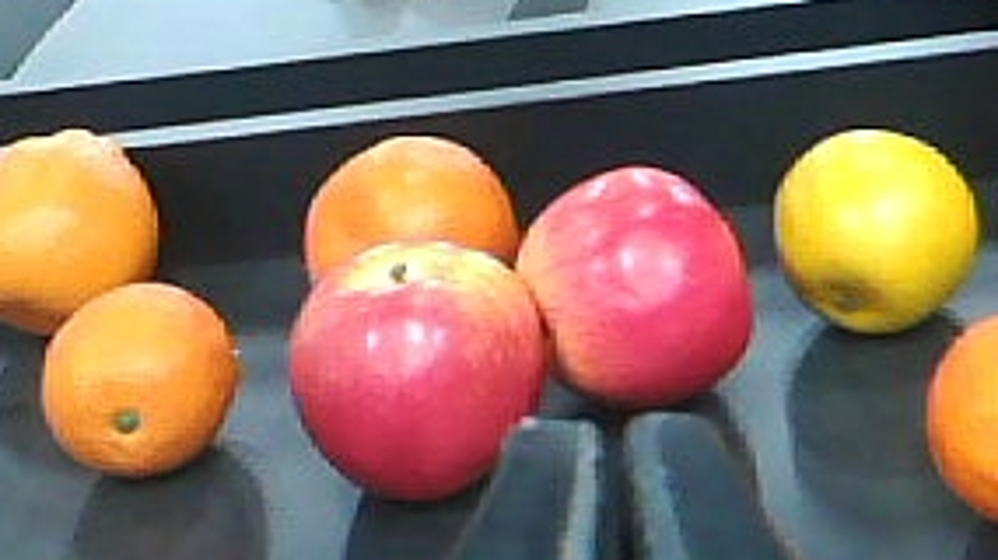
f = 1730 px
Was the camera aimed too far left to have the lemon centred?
Yes.
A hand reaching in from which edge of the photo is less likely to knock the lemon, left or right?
Left.
